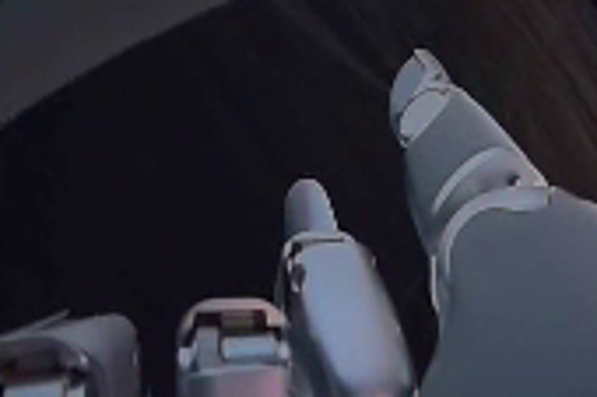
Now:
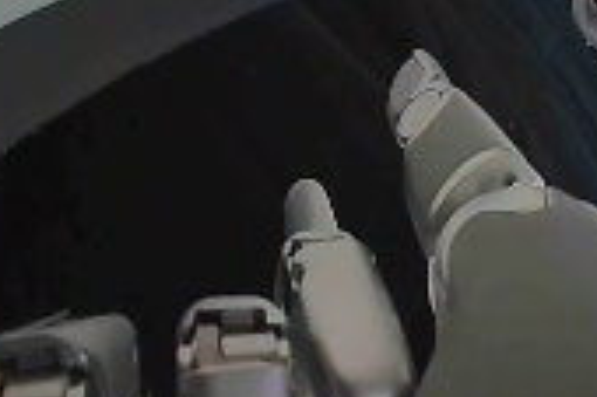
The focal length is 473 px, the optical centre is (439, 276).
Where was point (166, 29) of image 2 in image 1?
[167, 6]
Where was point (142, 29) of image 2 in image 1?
[143, 5]
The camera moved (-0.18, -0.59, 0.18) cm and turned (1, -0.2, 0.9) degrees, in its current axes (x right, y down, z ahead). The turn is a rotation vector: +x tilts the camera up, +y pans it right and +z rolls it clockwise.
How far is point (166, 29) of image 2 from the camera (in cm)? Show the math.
Match in image 1: (167, 6)
Lens distortion: too large to triangulate
Depth ≈ 28.1 cm
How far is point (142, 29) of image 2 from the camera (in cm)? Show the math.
Match in image 1: (143, 5)
Lens distortion: too large to triangulate
Depth ≈ 25.8 cm
